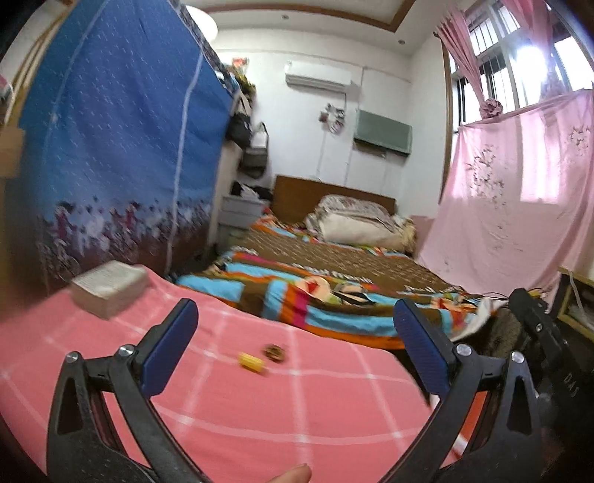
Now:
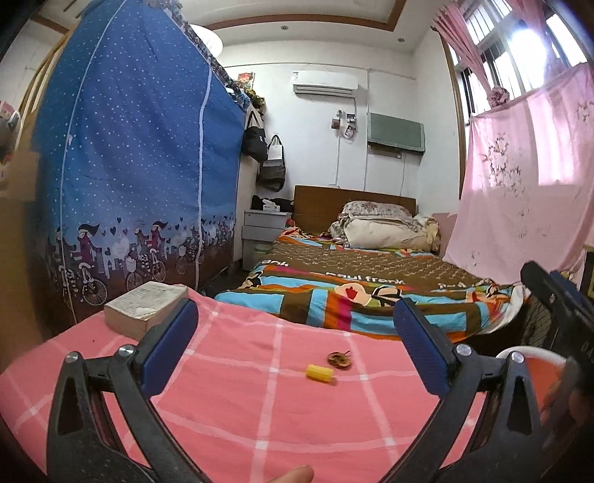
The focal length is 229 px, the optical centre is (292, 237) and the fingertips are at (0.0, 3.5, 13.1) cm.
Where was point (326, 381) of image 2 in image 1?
[257, 371]
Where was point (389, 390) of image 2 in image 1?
[318, 388]
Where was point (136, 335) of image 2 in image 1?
[98, 312]
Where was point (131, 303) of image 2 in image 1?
[95, 282]
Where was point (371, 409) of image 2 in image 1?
[296, 404]
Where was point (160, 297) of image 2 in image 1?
[120, 278]
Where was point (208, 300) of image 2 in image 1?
[164, 282]
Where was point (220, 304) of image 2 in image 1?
[175, 287]
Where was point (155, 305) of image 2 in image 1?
[114, 285]
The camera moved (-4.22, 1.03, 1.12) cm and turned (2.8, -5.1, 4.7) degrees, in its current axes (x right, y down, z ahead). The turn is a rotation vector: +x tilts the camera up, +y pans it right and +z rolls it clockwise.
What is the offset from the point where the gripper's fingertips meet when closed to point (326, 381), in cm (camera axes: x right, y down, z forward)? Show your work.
Same point in image 1: (257, 371)
Lens distortion: too large to triangulate
Depth by eye: about 20.9 cm
Right of the camera: about 3.6 cm
Down from the camera: about 15.5 cm
From the fingertips = (right, down, depth) - fingertips = (3.6, 15.5, 20.9) - (0.0, 3.5, 13.1) = (3.6, 12.0, 7.8) cm
Would closing now pinch that exact spot? no
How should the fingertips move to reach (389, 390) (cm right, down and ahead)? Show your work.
Same point in image 1: (318, 388)
Lens distortion: too large to triangulate
Depth by eye: about 18.9 cm
Right of the camera: about 10.4 cm
Down from the camera: about 16.5 cm
From the fingertips = (right, down, depth) - fingertips = (10.4, 16.5, 18.9) - (0.0, 3.5, 13.1) = (10.4, 13.0, 5.8) cm
Would closing now pinch that exact spot? no
